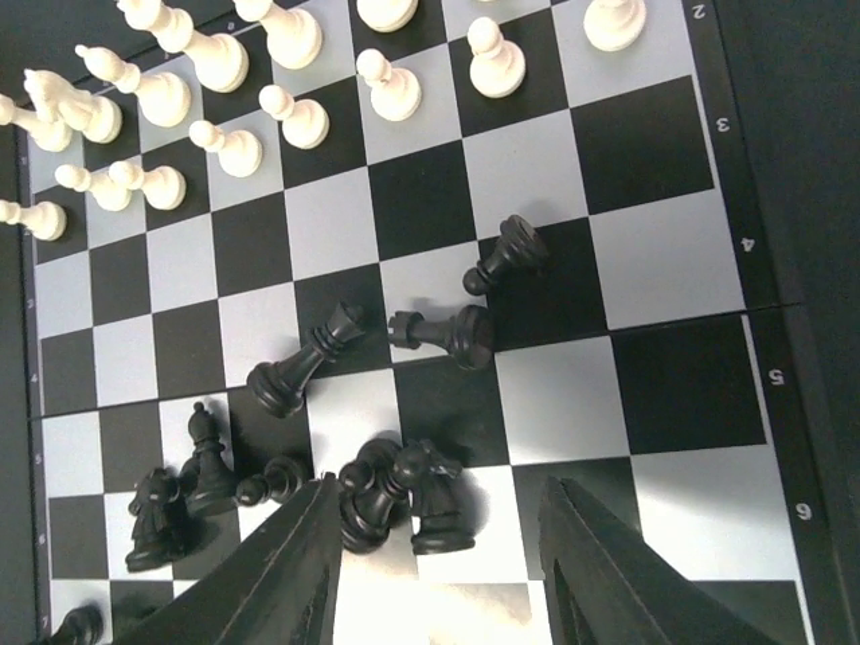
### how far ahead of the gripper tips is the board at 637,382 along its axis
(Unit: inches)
1.8 in

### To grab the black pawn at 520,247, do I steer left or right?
Right

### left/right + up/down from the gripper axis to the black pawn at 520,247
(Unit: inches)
0.8 in to the right, 1.2 in up

